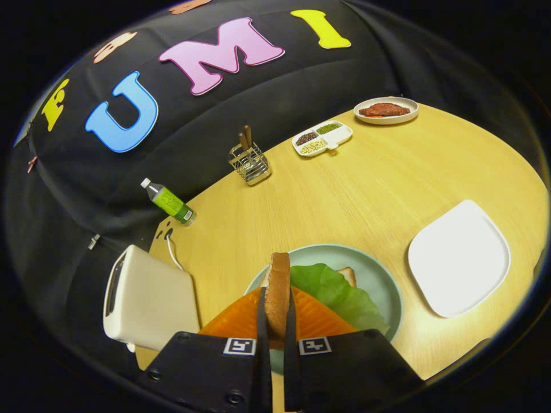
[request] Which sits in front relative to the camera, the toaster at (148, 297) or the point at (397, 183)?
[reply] The toaster at (148, 297)
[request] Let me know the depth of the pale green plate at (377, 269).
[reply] 7.4 inches
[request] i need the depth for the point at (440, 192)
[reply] 8.1 inches
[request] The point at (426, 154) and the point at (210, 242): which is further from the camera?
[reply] The point at (210, 242)
